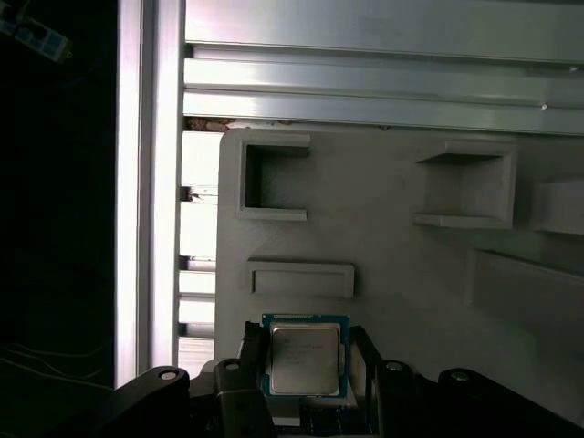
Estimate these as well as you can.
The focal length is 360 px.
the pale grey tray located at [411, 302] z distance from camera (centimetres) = 20.4
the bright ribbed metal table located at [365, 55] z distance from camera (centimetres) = 20.2
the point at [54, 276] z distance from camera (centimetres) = 105.3
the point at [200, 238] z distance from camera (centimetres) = 20.8
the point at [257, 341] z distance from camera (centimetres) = 14.0
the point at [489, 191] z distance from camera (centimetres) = 17.3
